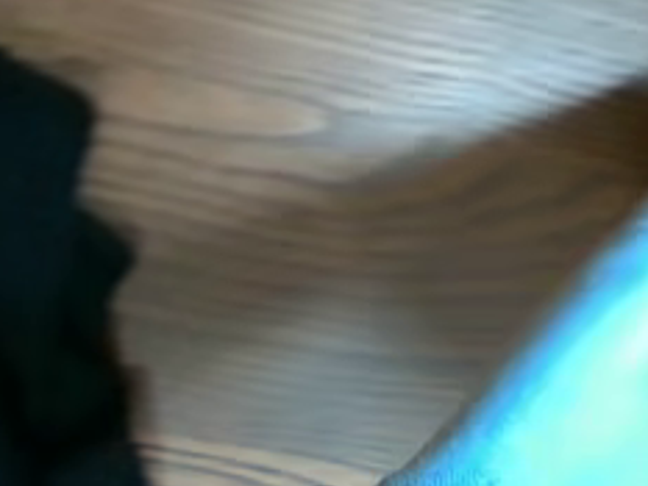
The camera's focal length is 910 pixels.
The camera sees pixel (552, 398) at a depth of 30.0 cm.
The range from the camera to pixel (588, 129) is 31.9 cm.
The camera is separated from pixel (527, 170) by 31.9 cm.
The distance from the camera to pixel (635, 156) comes out to 32.1 cm.
A string stretched from pixel (140, 348) to pixel (588, 129) would measure 17.6 cm.
